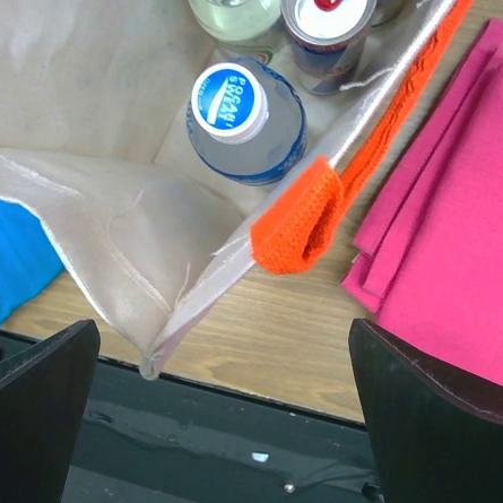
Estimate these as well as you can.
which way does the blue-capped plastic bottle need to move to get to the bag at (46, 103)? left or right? left
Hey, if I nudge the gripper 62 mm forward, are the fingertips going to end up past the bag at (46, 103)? No
